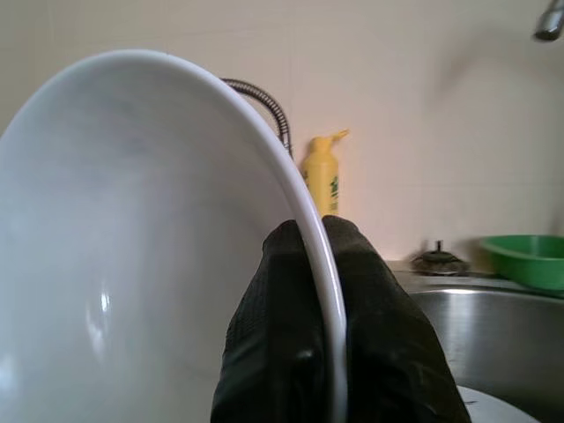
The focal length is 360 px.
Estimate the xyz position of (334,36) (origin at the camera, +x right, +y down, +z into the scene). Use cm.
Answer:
(7.8, -24.7, 51.8)

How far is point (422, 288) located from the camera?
17.36 inches

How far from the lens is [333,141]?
0.51 m

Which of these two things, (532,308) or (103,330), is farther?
(532,308)

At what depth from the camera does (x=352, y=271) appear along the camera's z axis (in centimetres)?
6.5

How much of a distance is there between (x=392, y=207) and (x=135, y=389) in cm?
45.7

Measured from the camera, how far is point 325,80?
0.52 meters

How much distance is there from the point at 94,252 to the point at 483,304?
17.11 inches

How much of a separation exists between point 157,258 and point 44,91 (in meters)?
0.07

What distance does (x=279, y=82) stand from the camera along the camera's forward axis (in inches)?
20.96

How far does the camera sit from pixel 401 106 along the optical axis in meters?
0.51

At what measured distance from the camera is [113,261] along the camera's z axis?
0.449 ft

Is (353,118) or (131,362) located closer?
(131,362)

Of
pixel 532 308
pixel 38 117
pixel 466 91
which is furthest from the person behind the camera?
pixel 466 91

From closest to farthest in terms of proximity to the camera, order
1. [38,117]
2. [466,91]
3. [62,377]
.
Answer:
[38,117] < [62,377] < [466,91]

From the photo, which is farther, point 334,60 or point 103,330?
point 334,60

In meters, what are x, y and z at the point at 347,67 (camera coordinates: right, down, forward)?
(0.097, -0.202, 0.518)

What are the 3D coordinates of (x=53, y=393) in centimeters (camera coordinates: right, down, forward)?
(-8.3, 6.8, 12.9)

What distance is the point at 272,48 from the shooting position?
1.739ft

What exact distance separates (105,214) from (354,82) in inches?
18.11

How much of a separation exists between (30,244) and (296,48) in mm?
480

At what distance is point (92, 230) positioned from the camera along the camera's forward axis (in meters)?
0.14

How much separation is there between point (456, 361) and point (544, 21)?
0.37 m
